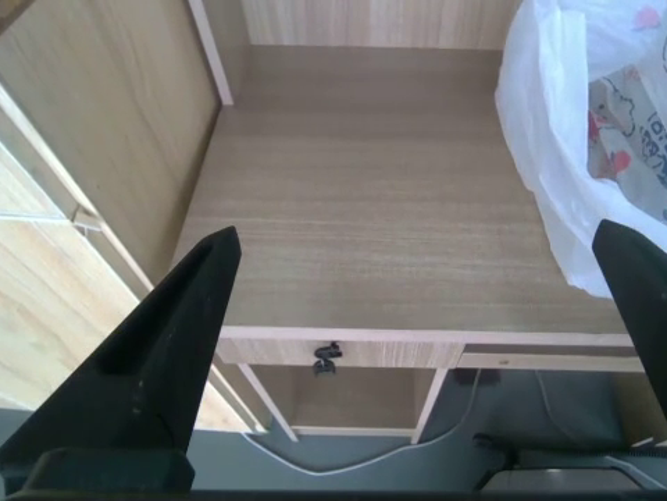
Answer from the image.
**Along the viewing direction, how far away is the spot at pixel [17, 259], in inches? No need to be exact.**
18 in.

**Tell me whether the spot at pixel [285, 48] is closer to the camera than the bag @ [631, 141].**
No.

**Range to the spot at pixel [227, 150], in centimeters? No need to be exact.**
58 cm.

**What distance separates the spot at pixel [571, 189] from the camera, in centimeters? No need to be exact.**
40 cm.

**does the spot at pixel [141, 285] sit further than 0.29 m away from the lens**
Yes.

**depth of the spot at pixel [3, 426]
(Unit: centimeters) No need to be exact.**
111 cm.

